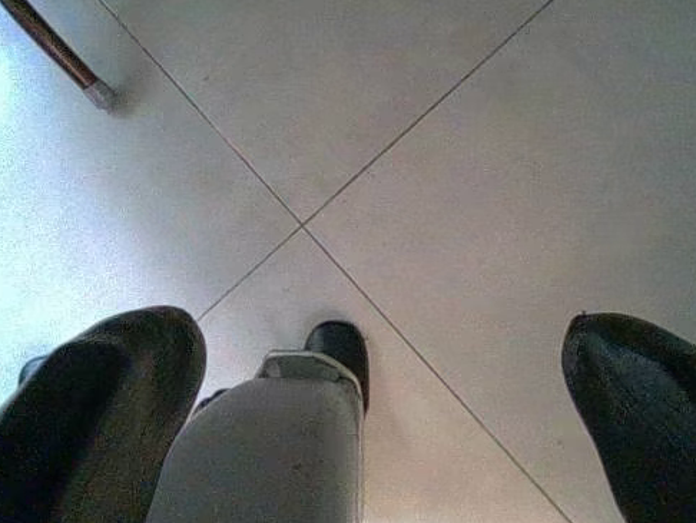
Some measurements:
How far does the camera sit from pixel (466, 6) in mm? Just the number. 602
I'd like to know the distance between pixel (184, 358) and pixel (131, 410). Give it in mm. Just the number. 22
Tell me the distance from the viewpoint to pixel (131, 410). Give it in mm. Just the number. 76
